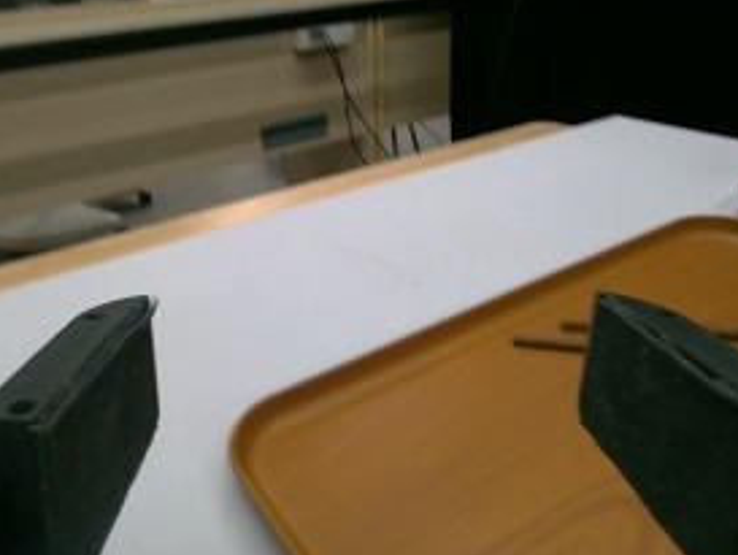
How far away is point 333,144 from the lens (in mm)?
1845

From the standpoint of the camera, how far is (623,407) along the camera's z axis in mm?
92

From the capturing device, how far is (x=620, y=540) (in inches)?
8.25

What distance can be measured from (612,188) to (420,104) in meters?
1.345

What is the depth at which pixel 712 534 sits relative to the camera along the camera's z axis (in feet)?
0.247

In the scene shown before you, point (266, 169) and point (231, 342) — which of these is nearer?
point (231, 342)

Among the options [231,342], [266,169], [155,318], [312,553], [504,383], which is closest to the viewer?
[312,553]

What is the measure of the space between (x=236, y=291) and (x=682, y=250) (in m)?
0.292

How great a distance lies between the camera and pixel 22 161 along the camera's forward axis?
1240mm

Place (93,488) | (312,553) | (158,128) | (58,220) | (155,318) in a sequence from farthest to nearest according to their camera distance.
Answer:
(58,220)
(158,128)
(155,318)
(312,553)
(93,488)

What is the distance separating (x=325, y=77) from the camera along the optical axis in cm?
157.8

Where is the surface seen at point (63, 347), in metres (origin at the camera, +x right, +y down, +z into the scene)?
(-0.042, 0.010, 0.076)

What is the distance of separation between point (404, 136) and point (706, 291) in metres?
1.553

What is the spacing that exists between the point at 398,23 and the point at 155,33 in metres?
0.789

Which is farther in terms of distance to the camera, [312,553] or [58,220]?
[58,220]

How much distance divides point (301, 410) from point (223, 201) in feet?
6.573

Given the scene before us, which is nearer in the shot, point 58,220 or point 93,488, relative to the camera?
point 93,488

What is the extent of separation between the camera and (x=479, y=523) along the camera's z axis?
0.709ft

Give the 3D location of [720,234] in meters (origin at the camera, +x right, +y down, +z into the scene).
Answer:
(0.235, -0.029, 0.420)

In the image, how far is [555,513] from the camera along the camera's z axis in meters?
0.220

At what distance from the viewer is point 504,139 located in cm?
72.5

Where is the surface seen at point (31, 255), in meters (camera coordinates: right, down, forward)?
(-1.049, -0.068, 1.723)

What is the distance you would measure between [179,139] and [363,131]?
54.6 centimetres
